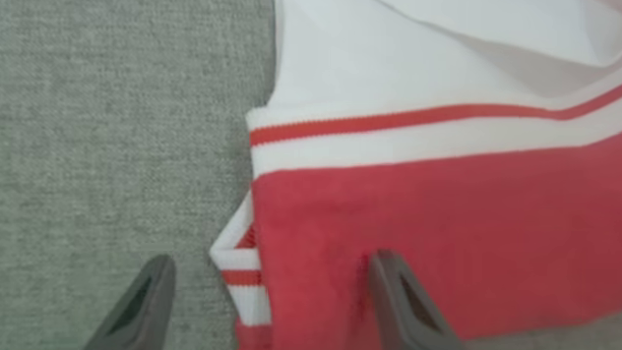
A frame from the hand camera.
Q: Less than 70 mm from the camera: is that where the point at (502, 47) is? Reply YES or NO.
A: NO
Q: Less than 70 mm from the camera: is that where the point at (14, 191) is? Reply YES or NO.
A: NO
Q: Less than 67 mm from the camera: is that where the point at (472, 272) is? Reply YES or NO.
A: NO
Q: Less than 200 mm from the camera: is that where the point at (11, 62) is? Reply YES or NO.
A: YES
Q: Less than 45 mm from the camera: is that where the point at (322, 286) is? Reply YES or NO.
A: NO
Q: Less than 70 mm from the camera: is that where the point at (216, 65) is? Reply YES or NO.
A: NO
